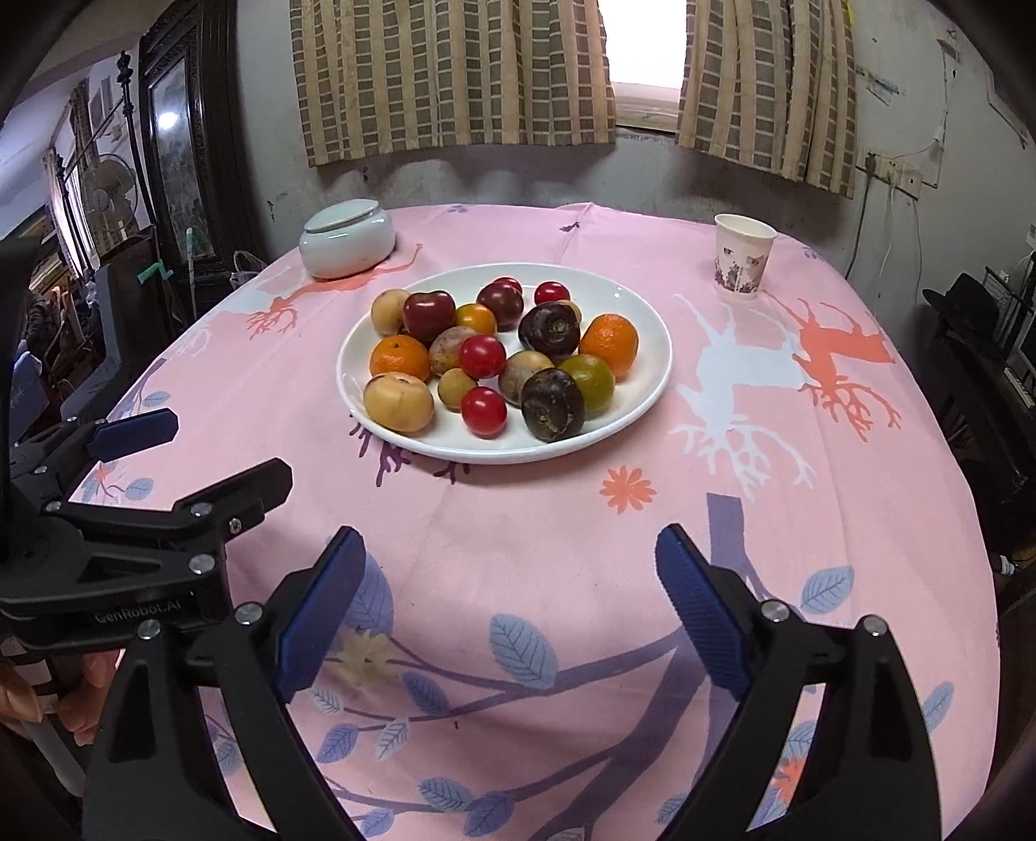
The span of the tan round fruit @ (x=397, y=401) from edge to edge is forty-six millimetres.
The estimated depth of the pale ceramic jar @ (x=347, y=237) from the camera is four hundred forty millimetres.
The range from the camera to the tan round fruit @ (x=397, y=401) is two hundred thirty-one millimetres.
